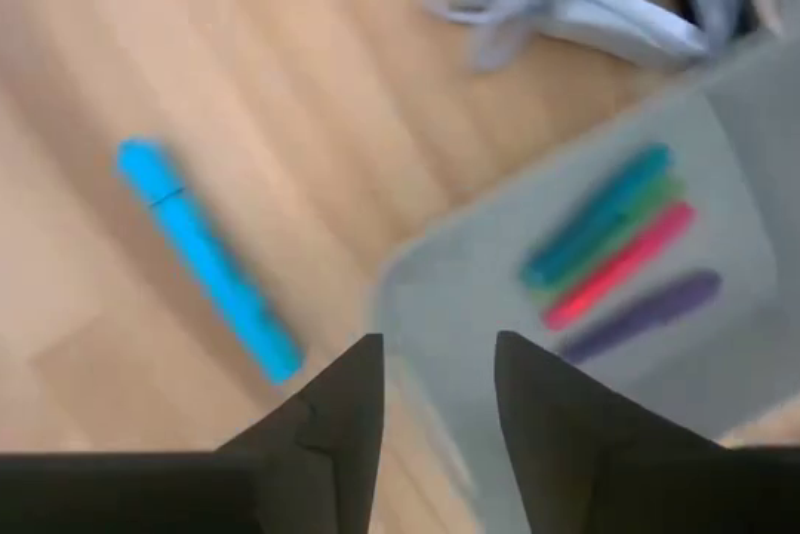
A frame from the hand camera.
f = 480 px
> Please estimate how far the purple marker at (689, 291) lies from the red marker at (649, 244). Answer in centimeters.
~3.5 centimeters
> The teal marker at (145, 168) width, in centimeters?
~1.6 centimeters
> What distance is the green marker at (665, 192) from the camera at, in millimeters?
~230 millimeters
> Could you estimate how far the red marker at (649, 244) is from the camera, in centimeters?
~23.2 centimeters
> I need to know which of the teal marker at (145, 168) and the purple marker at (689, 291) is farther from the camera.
the purple marker
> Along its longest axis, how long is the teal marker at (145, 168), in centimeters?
~12.3 centimeters
